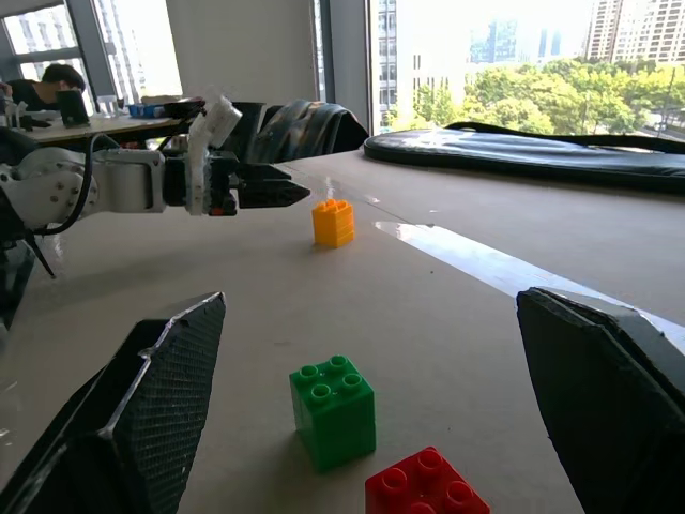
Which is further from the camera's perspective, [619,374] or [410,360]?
[410,360]

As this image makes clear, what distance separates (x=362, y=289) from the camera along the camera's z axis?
356 mm

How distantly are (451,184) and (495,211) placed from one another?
0.419 feet

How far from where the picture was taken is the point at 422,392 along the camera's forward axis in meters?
0.24

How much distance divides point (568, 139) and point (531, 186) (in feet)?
0.42

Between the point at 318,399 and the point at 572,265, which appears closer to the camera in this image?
the point at 318,399

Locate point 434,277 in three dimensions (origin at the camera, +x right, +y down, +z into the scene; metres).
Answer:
(0.085, 0.019, 0.364)

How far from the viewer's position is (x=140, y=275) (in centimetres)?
41.1

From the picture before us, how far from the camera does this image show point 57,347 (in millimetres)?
312

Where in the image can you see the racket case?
(535, 155)

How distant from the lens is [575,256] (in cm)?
37.1

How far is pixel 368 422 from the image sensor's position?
0.662 ft

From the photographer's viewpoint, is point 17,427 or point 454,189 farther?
point 454,189

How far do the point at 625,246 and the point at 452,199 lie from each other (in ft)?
0.68

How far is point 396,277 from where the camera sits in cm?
36.9

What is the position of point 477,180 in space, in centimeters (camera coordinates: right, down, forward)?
(20.8, -11.0, 61.6)

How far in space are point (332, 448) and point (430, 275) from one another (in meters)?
0.20

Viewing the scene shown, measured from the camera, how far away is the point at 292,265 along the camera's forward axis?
16.06 inches
